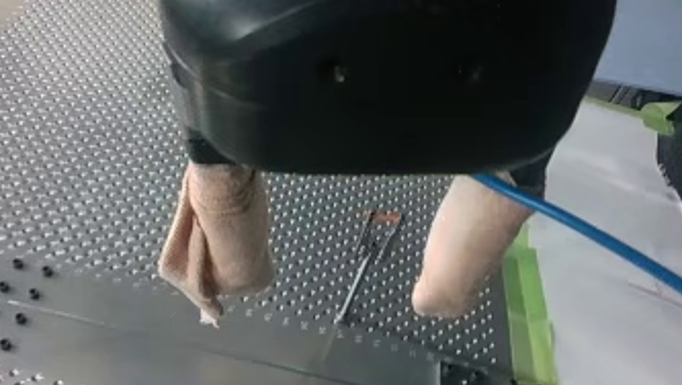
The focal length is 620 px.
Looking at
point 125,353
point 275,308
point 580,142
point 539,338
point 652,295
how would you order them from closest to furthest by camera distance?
point 125,353 < point 275,308 < point 539,338 < point 652,295 < point 580,142

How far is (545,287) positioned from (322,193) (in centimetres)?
30.5

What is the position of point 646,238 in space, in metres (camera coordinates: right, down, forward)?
(0.448, 0.069, 0.934)

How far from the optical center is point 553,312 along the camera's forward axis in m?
0.76

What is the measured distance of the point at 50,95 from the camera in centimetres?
81.4

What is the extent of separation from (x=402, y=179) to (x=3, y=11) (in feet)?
2.08

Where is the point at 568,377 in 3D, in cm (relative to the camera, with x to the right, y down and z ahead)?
(25.2, 20.6, 69.2)

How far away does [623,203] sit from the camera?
0.98 meters

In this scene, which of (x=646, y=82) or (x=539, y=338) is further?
(x=646, y=82)

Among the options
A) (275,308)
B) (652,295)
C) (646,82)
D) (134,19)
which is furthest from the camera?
(646,82)

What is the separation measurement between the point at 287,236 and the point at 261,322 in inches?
5.11

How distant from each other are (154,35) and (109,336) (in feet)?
1.79

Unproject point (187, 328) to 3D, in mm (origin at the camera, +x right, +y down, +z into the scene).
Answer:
(-154, 137, 612)

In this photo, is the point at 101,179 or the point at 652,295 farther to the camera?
the point at 652,295

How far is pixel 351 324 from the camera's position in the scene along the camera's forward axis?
0.67 m

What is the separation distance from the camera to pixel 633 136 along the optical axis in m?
1.13

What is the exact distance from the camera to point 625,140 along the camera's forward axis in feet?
3.65

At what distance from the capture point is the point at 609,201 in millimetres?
972

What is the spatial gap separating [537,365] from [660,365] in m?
0.17

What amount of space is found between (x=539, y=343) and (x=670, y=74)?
726 millimetres

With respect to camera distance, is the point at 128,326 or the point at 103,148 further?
the point at 103,148

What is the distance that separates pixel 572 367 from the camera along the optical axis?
0.70 m

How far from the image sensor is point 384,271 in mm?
736
